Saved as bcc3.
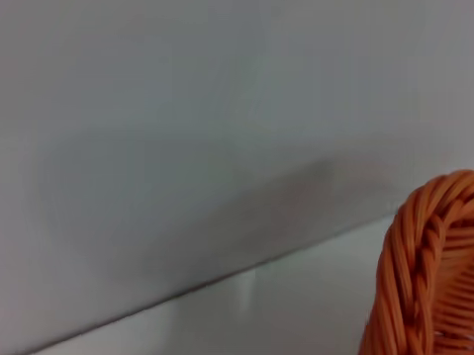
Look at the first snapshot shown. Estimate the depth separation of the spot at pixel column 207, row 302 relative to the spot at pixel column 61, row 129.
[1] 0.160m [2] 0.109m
[1]
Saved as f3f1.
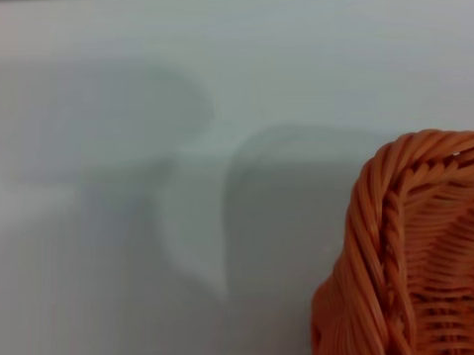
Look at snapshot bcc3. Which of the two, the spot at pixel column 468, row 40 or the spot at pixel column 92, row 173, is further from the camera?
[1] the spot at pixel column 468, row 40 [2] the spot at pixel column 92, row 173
[1]
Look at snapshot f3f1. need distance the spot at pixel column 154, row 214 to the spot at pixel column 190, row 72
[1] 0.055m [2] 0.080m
[2]
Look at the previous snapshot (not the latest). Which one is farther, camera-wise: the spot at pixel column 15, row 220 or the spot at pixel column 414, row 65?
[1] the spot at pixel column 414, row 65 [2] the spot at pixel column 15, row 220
[1]
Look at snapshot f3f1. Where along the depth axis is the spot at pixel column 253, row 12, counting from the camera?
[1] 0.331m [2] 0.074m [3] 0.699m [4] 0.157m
[1]
